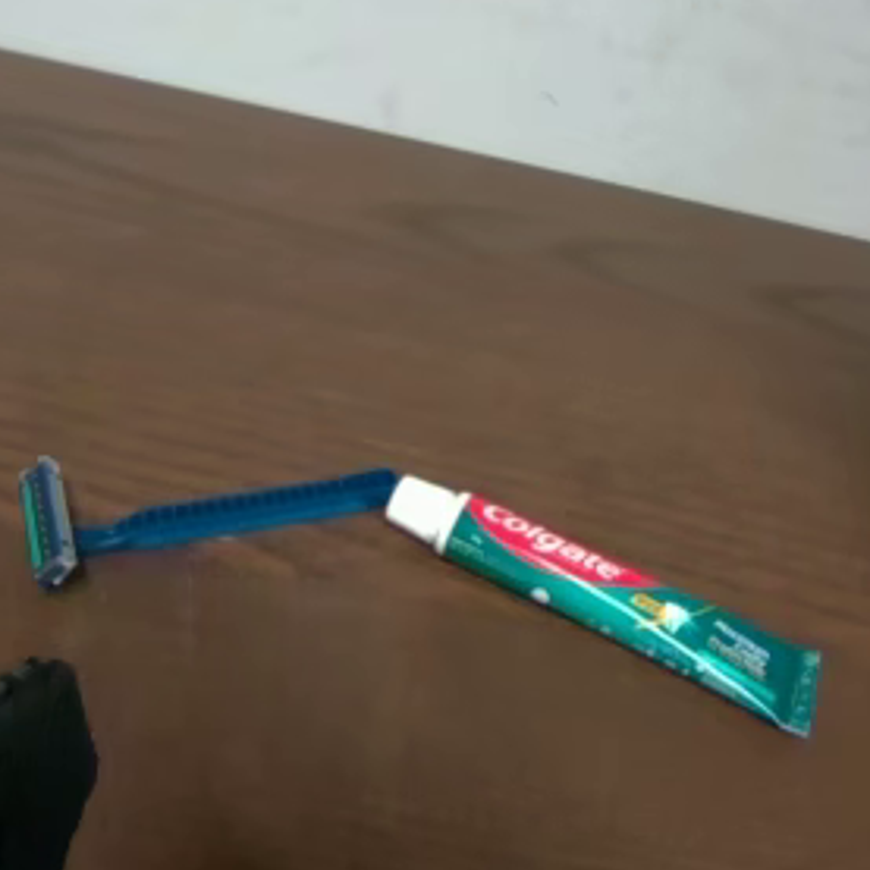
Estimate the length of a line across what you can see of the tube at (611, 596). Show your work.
Physical span ≈ 14.6 cm
Edge pixels: (396, 489), (815, 698)
Span in pixels = sqrt((815 - 396)^2 + (698 - 489)^2) = 468 px
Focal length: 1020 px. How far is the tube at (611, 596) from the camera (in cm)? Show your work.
Distance = focal length * physical span / span in pixels = 1020 * 14.6 / 468 = 31.8 cm
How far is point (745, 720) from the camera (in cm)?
30.8
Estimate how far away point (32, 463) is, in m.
0.33
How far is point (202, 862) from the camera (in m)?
0.24
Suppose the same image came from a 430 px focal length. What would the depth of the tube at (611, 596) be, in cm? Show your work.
Distance = focal length * physical span / span in pixels = 430 * 14.6 / 468 = 13.4 cm
